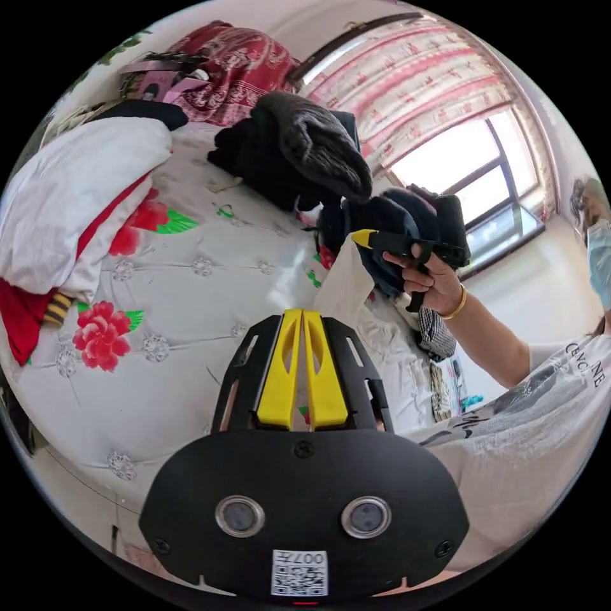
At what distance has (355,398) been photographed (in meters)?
0.067

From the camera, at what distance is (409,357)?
1.871ft

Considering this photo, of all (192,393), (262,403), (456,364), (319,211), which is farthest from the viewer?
(456,364)

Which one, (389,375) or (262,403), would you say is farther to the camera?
(389,375)

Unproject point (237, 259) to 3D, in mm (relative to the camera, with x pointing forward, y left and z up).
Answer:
(286, 120, 89)

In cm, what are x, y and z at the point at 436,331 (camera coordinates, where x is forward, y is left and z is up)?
(60.9, -51.5, -7.6)

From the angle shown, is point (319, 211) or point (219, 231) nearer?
point (219, 231)

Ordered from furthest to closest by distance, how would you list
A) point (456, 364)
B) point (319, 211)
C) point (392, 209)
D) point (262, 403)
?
point (456, 364), point (319, 211), point (392, 209), point (262, 403)

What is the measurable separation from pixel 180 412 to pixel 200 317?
120mm

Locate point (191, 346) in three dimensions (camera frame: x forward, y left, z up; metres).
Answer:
(0.189, 0.139, -0.041)

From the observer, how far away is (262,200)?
1.355 ft

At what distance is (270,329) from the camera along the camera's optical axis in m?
0.101

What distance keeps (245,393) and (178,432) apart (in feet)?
0.532

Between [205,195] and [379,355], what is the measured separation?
22.22 inches

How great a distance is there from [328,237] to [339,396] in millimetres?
528

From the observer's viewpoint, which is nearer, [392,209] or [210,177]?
[210,177]

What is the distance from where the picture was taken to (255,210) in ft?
1.233

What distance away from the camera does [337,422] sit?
0.061 metres

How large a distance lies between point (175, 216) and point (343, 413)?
0.353m

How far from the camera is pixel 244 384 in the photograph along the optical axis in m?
0.071

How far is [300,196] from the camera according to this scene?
16.17 inches

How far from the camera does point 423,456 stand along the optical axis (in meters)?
0.041

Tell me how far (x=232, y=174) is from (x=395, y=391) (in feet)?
2.428
